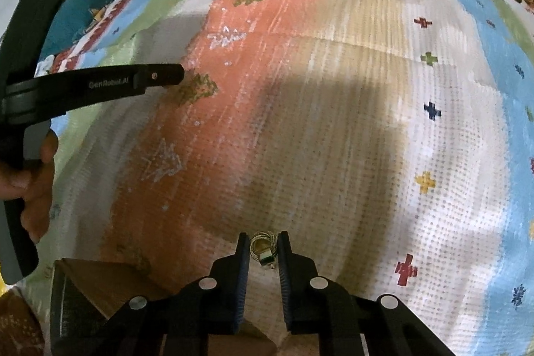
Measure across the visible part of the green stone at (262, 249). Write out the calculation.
Actual span ≈ 2.0 cm
Opposite edges: (262, 266), (264, 232)
Apparent span = √((264 - 262)² + (266 - 232)²) = 34 px
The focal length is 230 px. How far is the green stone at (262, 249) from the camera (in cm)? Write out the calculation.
Distance = focal length × actual span / apparent span = 230 × 2.0 / 34 = 13.5 cm
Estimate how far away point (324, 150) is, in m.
0.144
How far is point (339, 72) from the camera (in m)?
0.154
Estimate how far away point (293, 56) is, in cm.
16.6
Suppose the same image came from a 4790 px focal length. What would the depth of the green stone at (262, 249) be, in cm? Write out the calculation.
Distance = focal length × actual span / apparent span = 4790 × 2.0 / 34 = 281.8 cm
